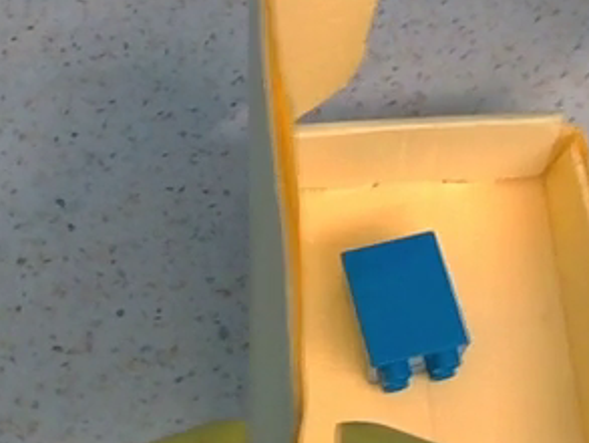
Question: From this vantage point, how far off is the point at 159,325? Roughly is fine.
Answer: About 11 inches.

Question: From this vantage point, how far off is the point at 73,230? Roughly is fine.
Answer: About 12 inches.

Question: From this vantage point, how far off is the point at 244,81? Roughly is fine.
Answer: About 13 inches.

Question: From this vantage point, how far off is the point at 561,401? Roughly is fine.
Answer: About 10 inches.

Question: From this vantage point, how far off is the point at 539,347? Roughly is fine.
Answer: About 11 inches.

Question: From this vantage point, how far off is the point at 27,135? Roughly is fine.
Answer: About 13 inches.

